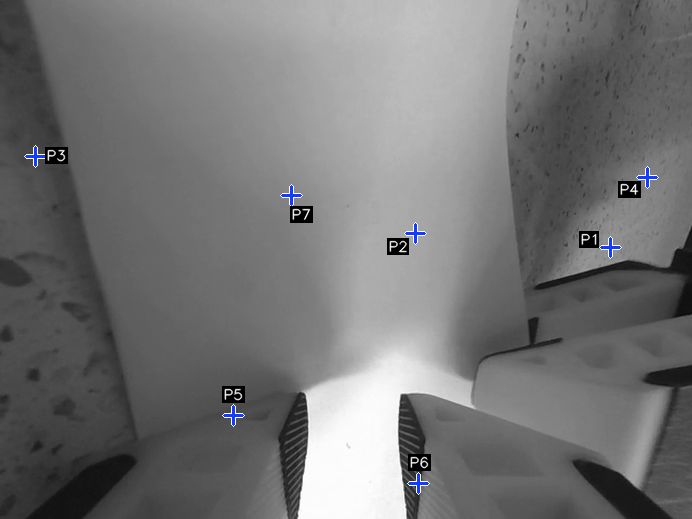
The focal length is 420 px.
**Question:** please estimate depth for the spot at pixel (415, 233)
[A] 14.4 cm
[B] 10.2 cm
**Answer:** [B] 10.2 cm

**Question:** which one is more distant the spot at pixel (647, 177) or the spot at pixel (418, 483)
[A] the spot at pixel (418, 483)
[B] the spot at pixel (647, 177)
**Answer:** [B] the spot at pixel (647, 177)

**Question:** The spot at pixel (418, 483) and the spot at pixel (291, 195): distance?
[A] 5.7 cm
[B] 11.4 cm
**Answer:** [A] 5.7 cm

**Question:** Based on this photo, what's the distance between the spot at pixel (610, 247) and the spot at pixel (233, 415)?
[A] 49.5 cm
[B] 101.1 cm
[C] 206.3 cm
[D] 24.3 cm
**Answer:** [D] 24.3 cm

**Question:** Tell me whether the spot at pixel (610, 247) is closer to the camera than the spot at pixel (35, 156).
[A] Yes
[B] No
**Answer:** [B] No

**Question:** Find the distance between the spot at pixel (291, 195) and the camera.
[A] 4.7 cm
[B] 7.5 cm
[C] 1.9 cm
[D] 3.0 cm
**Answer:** [B] 7.5 cm

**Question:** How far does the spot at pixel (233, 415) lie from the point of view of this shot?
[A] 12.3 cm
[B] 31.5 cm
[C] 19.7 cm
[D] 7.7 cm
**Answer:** [D] 7.7 cm

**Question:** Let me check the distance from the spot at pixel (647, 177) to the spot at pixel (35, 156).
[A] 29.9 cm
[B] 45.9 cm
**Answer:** [A] 29.9 cm

